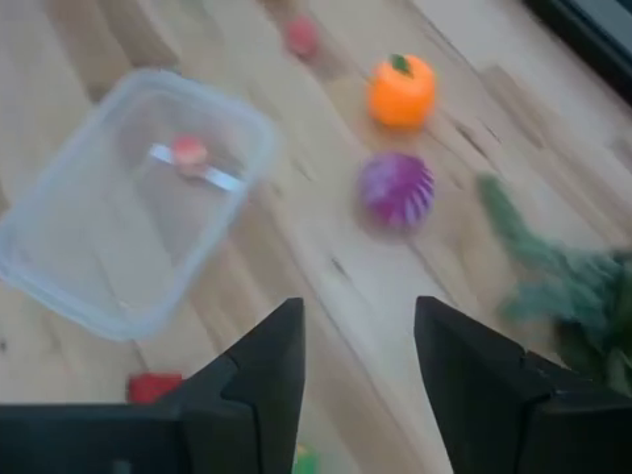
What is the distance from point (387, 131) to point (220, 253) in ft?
0.556

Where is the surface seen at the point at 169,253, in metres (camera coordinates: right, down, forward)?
(-0.107, 0.012, 0.312)

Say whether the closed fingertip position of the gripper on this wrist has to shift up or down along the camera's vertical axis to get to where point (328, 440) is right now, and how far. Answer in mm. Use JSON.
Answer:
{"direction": "down", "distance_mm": 109}

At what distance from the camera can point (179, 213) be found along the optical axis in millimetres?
324

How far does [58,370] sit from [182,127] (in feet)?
0.647

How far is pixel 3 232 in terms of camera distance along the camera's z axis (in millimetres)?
261

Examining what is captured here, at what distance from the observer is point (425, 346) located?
0.314 ft

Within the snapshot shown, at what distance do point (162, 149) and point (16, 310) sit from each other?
0.508ft

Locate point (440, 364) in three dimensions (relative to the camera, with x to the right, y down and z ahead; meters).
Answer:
(0.026, 0.026, 0.087)

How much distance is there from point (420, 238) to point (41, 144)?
0.310m

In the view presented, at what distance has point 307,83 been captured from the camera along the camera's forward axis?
0.373 meters

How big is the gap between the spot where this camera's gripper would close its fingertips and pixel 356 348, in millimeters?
191

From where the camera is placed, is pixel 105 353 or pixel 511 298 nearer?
pixel 105 353

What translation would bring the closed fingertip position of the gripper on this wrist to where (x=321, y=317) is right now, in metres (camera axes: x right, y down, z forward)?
(-0.008, 0.037, 0.189)

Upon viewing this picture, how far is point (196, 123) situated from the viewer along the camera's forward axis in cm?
33.6

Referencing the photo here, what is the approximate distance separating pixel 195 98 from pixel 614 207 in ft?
1.093

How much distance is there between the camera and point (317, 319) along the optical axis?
297 mm

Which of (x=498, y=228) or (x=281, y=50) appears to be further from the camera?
(x=281, y=50)

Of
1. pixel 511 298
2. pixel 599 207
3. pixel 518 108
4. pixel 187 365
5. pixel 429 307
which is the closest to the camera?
pixel 429 307

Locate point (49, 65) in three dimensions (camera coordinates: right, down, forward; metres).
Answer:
(-0.233, -0.150, 0.375)

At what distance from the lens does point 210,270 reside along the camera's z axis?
0.309 meters

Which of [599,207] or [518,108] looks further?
[518,108]

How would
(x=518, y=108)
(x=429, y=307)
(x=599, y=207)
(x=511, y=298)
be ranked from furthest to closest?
1. (x=518, y=108)
2. (x=599, y=207)
3. (x=511, y=298)
4. (x=429, y=307)

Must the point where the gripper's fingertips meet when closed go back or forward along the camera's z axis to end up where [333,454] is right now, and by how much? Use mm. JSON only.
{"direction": "forward", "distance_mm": 157}

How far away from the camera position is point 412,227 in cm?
32.5

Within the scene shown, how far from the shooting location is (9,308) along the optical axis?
0.296 meters

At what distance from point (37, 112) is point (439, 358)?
39.3 cm
